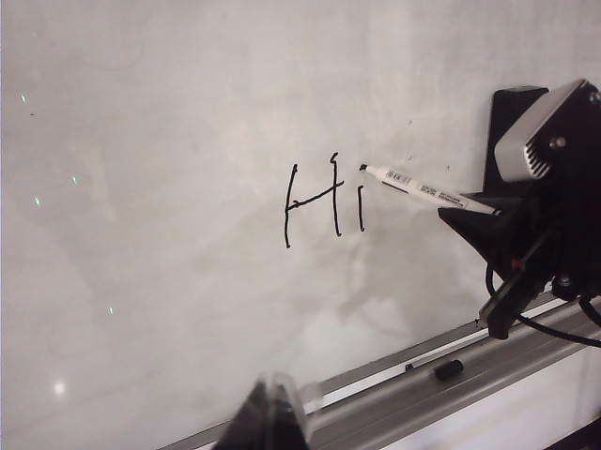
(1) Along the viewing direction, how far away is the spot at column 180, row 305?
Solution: approx. 14.4 inches
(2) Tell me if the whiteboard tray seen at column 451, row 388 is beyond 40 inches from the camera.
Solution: no
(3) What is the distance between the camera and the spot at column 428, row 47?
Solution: approx. 14.8 inches
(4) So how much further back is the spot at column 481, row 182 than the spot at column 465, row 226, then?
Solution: approx. 5.8 inches
